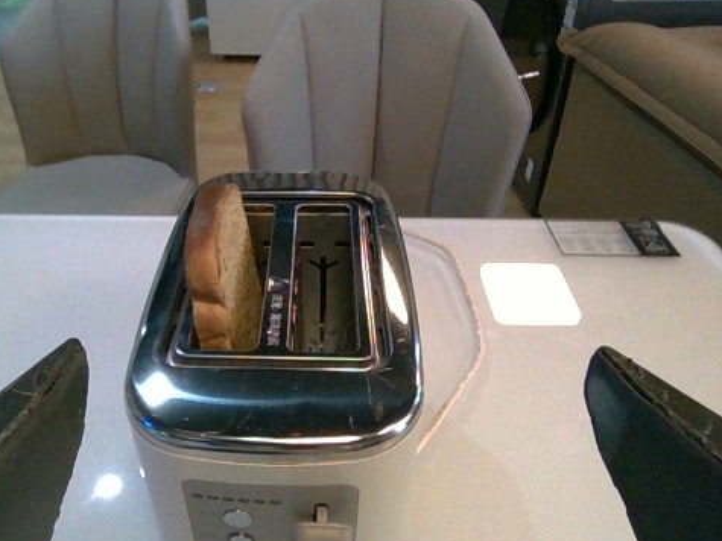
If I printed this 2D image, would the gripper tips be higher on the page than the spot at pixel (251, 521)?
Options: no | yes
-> yes
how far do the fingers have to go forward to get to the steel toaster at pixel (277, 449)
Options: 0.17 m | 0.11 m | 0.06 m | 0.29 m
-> 0.11 m
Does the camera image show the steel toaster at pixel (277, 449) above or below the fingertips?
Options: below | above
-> below
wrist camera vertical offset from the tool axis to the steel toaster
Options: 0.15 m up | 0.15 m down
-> 0.15 m down
